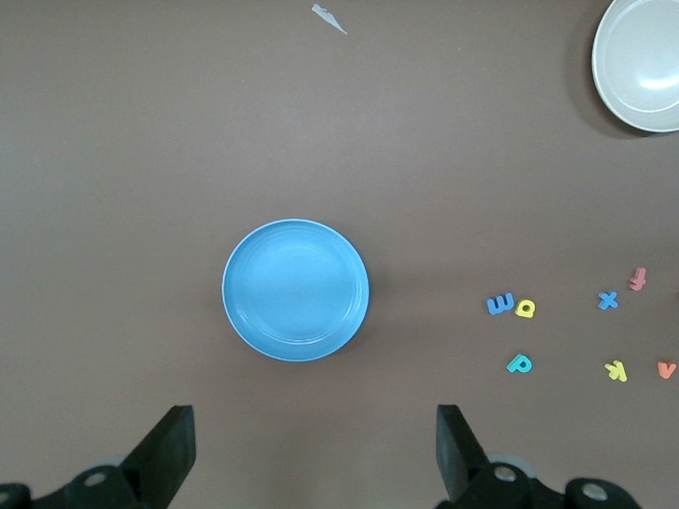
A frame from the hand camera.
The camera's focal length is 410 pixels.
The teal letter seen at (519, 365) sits 60.3 cm from the camera.
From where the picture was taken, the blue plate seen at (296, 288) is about 57.5 cm away.
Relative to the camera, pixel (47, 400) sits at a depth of 59.8 cm.
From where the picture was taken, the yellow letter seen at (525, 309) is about 59.3 cm away.
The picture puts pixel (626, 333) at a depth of 60.2 cm.
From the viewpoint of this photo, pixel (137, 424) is 60.8 cm away.
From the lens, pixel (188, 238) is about 56.5 cm away.
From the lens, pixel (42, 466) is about 61.5 cm away.
